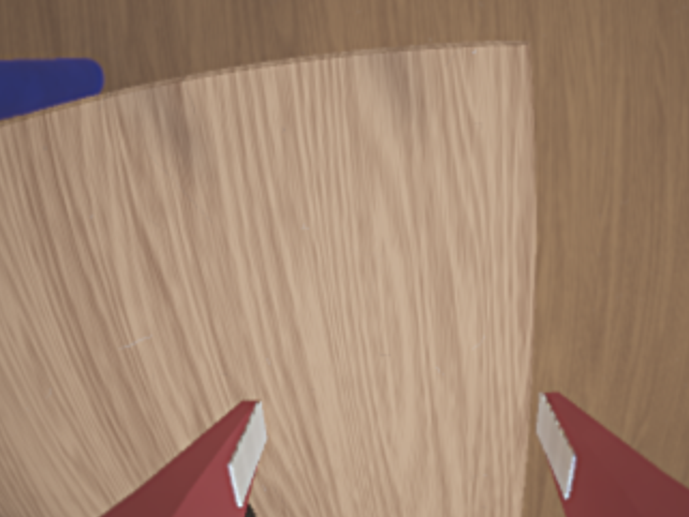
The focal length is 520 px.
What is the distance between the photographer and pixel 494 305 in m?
0.20

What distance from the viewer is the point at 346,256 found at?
0.618ft

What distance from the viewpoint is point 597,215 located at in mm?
1068

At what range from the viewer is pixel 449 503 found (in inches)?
9.33

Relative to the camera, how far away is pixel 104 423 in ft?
0.69

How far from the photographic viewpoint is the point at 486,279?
19.4 cm

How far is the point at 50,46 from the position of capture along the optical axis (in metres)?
0.89

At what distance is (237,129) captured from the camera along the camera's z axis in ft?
0.56
